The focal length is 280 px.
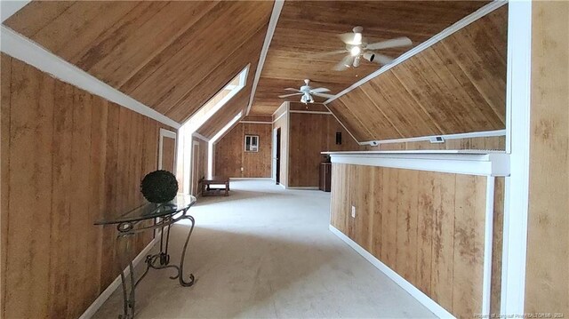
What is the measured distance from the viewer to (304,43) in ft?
12.8

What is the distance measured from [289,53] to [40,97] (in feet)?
11.5

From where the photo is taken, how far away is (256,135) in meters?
11.6

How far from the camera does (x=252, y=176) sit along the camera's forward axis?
11695 millimetres

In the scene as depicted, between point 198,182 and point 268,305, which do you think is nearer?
point 268,305

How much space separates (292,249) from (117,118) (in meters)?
2.18

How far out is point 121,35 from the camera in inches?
58.9

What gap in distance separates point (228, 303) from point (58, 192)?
4.19 feet

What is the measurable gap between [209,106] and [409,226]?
4.77 metres

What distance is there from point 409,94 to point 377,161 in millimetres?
2759

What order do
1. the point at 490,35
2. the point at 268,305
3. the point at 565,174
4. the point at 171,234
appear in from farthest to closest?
the point at 171,234
the point at 490,35
the point at 268,305
the point at 565,174

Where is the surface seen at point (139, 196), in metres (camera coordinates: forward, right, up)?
(2.67, -1.37, -0.35)

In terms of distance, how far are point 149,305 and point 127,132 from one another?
1.33 meters

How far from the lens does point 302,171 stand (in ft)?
29.2

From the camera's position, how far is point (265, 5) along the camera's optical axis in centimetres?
251

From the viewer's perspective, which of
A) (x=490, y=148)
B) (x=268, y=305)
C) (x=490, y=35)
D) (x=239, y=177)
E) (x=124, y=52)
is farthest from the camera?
(x=239, y=177)

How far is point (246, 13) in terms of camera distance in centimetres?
236

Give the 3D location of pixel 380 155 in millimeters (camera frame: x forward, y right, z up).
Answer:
(2670, 911, 42)

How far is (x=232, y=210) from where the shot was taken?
538cm

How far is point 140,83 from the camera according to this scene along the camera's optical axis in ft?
7.11

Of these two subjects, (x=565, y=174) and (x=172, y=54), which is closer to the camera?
(x=565, y=174)

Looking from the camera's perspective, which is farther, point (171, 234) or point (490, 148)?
point (490, 148)

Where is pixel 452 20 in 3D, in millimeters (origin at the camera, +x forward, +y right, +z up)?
(3092, 1834, 1518)
